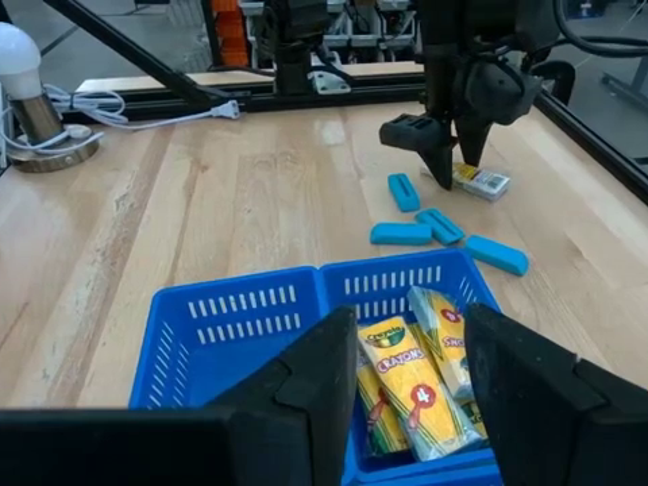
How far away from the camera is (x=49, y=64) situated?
3217 millimetres

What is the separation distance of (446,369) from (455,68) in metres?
0.28

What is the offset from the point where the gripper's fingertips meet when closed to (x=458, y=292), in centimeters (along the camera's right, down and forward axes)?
(8.1, 1.9, 21.6)

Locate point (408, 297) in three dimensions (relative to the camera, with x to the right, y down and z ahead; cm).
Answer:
(6.5, 4.2, 32.9)

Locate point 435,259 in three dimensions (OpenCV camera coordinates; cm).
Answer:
(8.5, 1.3, 32.4)

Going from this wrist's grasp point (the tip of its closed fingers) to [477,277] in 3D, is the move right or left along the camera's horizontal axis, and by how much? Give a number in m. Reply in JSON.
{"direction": "right", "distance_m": 0.088}

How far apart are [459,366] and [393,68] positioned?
2.102 feet

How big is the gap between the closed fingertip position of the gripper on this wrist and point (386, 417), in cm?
17.5

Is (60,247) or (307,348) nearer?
(307,348)

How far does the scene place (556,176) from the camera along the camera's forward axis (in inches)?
19.66

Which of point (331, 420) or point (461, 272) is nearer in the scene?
point (331, 420)

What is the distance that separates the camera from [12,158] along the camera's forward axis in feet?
1.86

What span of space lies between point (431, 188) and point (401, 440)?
314mm

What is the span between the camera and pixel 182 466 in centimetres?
3.7

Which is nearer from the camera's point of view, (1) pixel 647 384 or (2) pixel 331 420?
(2) pixel 331 420

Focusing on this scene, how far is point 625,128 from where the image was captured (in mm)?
2395

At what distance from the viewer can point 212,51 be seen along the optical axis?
2672mm

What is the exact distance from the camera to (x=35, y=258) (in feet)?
1.45

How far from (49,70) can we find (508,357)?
3723 mm

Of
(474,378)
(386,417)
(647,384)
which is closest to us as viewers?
(474,378)

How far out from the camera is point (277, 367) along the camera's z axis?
0.233 ft

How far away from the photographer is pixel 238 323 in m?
0.33

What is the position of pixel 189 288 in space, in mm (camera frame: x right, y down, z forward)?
(-93, 32, 314)

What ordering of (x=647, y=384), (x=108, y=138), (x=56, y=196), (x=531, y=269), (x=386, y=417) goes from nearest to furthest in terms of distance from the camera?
1. (x=386, y=417)
2. (x=647, y=384)
3. (x=531, y=269)
4. (x=56, y=196)
5. (x=108, y=138)

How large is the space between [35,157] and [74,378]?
34.9cm

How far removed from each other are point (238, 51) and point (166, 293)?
267.4 centimetres

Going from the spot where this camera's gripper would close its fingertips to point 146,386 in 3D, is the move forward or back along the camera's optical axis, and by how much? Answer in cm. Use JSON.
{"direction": "forward", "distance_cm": 15.2}
